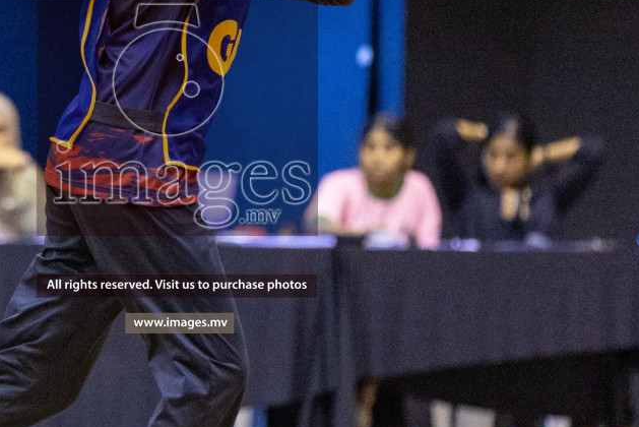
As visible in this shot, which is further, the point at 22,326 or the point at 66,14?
the point at 66,14

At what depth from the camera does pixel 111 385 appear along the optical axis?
53.2ft

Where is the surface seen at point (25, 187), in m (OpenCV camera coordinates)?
(-1.21, -0.11, 17.30)

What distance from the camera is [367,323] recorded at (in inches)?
657

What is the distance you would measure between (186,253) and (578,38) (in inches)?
586

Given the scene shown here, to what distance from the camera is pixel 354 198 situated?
1833cm

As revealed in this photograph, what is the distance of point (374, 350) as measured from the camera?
657 inches

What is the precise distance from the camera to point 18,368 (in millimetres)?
7790

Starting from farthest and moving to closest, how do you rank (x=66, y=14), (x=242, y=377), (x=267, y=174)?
(x=267, y=174)
(x=66, y=14)
(x=242, y=377)

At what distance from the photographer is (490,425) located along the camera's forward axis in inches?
726

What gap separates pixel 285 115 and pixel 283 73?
142cm

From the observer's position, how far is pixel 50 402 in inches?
309

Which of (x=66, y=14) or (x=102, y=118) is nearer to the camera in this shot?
(x=102, y=118)

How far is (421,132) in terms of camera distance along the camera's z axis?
22262 millimetres

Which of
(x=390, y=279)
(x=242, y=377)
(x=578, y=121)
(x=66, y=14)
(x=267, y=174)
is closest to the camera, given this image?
(x=242, y=377)

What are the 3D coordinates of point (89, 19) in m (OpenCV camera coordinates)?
(-0.43, -0.36, 7.82)

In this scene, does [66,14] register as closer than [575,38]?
Yes

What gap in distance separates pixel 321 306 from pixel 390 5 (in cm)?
605

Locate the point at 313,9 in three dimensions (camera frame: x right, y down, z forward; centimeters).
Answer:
(-2, -60, 1229)

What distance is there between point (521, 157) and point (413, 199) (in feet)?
2.15

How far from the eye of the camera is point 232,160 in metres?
13.4

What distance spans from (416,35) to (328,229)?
436 centimetres

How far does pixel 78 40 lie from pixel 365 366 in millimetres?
7053
